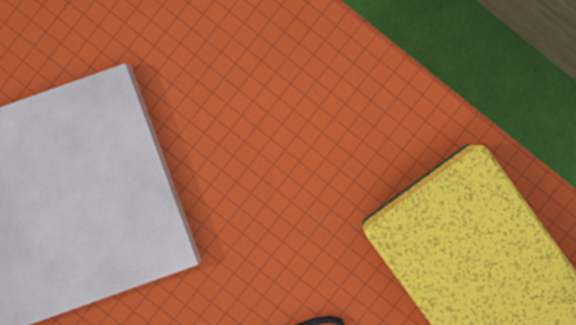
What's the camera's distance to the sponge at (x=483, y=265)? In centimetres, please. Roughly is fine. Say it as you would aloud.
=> Twenty-four centimetres
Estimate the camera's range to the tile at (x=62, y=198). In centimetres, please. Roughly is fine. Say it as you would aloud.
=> Twenty-seven centimetres
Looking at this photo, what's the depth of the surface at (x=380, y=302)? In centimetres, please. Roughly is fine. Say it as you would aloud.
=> Twenty-seven centimetres
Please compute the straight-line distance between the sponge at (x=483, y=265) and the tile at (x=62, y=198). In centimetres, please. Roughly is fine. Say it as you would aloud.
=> Twenty-one centimetres
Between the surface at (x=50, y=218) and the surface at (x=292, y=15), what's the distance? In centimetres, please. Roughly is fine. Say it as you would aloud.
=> Sixteen centimetres
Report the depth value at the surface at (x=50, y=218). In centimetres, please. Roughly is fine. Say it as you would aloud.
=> Twenty-seven centimetres
